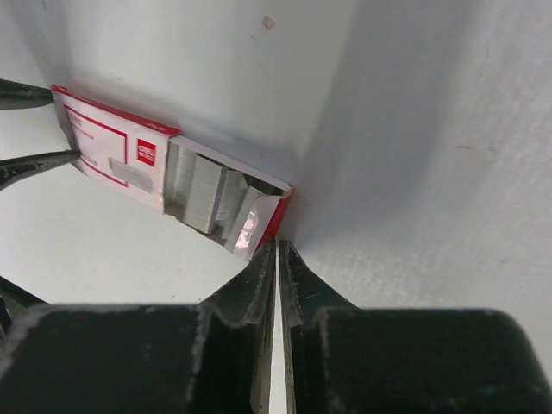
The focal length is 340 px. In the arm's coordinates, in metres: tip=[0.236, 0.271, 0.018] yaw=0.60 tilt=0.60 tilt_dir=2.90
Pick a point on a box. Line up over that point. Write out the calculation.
Box: pixel (235, 204)
Going straight down, the gripper lands at: (277, 247)
Error right in the picture ≈ -0.014 m
Error up in the picture ≈ 0.022 m
Picture right, in the arm's axes = (cos(yaw), sin(yaw)) = (cos(0.60), sin(0.60)) = (0.825, 0.565)
Picture up, in the arm's axes = (-sin(yaw), cos(yaw)) = (-0.565, 0.825)
Move = error right * picture right + error up * picture up = -0.014 * (0.825, 0.565) + 0.022 * (-0.565, 0.825) = (-0.024, 0.010) m
New position = tip + move = (0.236, 0.271) + (-0.024, 0.010) = (0.212, 0.281) m
Length of the move = sqrt((-0.024)^2 + 0.010^2) = 0.026 m
Lined up already (within 0.02 m)? 0.026 >= 0.02, so no
